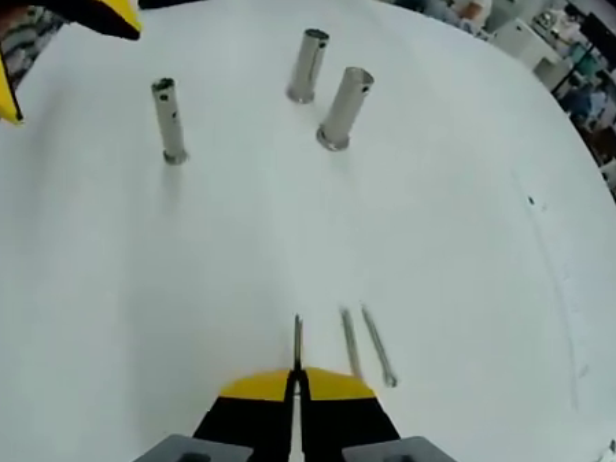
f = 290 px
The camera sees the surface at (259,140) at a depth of 20.6 cm.
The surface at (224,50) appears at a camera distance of 25.2 cm.
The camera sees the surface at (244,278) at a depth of 16.0 cm.
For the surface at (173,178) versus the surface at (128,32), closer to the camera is the surface at (128,32).
